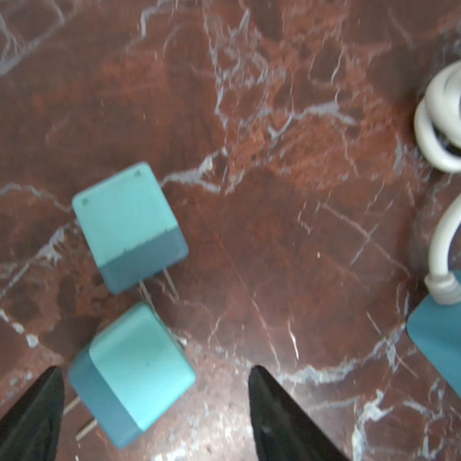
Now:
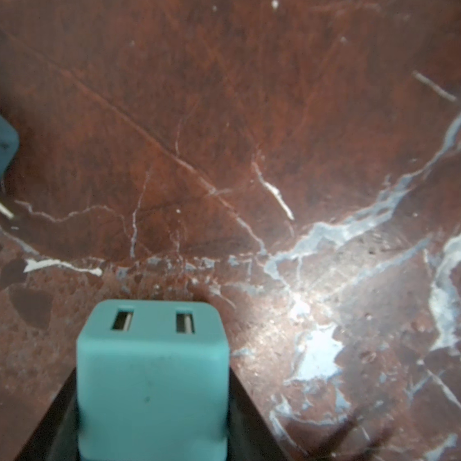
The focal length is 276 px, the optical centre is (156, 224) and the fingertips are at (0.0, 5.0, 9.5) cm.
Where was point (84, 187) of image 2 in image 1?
[199, 291]
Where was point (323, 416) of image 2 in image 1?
out of view
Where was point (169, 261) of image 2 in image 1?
[227, 353]
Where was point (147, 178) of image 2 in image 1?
[234, 303]
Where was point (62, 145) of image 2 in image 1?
[198, 266]
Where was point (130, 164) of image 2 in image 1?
[228, 291]
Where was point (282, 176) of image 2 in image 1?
[299, 333]
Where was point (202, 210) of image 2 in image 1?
[255, 333]
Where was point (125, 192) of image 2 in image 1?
[220, 305]
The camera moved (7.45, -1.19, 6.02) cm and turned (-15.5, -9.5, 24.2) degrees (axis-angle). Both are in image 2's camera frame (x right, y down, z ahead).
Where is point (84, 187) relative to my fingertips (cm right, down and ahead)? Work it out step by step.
Match in image 1: (199, 291)
Lens distortion: small
With the camera's turn undone = (199, 291) rotated by (15.5, 9.5, -24.2) degrees = (254, 185)
Parallax in x = 254 − 84 = 170 px
Pixels from centre = 254 − 156 = 98 px
Depth = (focal length × move right − pixels from centre × move ahead) / parallax = (276 × 7.45 − 98 × 6.02) / 170 = (2056.2 − 589.96) / 170 = 1466.24 / 170 = 8.6 cm
Right of the camera = (x − centre x) × depth / focal length = (84 − 156) × 8.6 / 276 = -2.2 cm
Down from the camera = (y − centre y) × depth / focal length = (187 − 224) × 8.6 / 276 = -1.2 cm
Offset = (right, down, depth) − fingertips = (-2.2, -1.2, 8.6) − (0.0, 5.0, 9.5) = (-2.2, -6.2, -0.9) cm
Between the fingers? no
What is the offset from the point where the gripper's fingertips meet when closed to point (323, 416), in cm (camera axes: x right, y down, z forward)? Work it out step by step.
Match in image 1: out of view, so can't triangulate
Estimated depth ≈ 9.8 cm
Right of the camera ≈ 5.9 cm
Down from the camera ≈ 6.4 cm
Offset = (right, down, depth) − fingertips = (5.9, 6.4, 9.8) − (0.0, 5.0, 9.5) = (5.9, 1.4, 0.3) cm
Between the fingers? no
